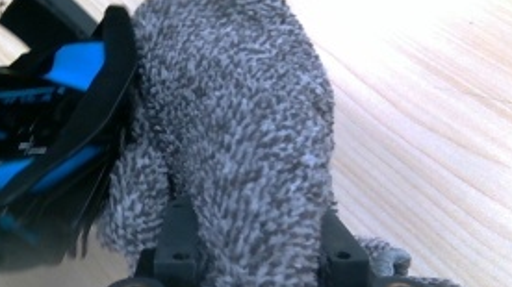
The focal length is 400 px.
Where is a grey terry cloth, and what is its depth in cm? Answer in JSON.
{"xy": [232, 145], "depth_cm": 8.2}
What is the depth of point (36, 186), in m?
0.090
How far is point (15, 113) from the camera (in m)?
0.110
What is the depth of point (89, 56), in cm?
11.6
